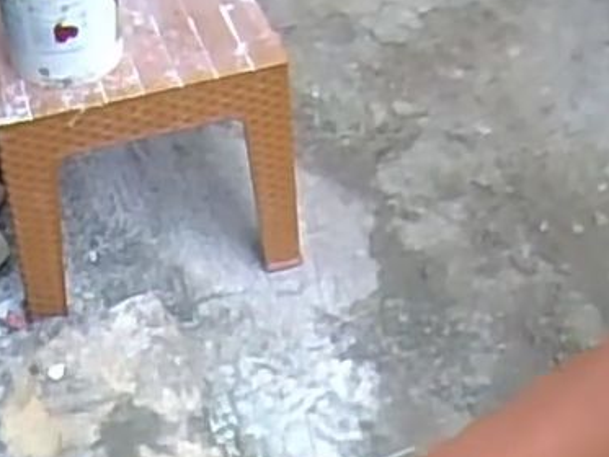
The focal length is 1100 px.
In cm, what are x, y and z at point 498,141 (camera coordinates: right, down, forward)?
(40.7, -18.5, 234.3)

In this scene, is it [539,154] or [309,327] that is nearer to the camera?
[309,327]

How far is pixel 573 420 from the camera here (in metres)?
0.385

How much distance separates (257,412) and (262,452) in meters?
0.074

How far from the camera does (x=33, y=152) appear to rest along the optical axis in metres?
1.587

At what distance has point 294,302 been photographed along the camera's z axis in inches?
76.63

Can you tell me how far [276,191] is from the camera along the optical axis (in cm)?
190.5

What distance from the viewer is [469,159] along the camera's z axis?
2.261 metres

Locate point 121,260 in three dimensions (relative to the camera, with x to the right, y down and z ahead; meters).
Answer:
(-0.334, 0.059, 1.994)

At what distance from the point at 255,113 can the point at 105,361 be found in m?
0.467

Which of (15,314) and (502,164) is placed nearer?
(15,314)

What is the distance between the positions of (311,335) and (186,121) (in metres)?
0.462

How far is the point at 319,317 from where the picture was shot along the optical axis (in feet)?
6.352

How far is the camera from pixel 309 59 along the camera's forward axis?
8.041ft

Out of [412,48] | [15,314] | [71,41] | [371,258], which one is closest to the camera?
[71,41]

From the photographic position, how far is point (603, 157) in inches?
90.42

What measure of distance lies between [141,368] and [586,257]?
2.836ft

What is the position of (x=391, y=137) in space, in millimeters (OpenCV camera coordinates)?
(179, -189, 2296)

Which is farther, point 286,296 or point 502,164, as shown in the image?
point 502,164

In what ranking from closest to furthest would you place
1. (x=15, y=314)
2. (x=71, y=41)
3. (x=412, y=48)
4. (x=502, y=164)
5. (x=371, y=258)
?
(x=71, y=41) < (x=15, y=314) < (x=371, y=258) < (x=502, y=164) < (x=412, y=48)

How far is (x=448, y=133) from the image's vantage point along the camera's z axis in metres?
2.330

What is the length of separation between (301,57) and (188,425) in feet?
3.357

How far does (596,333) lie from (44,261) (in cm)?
94.4
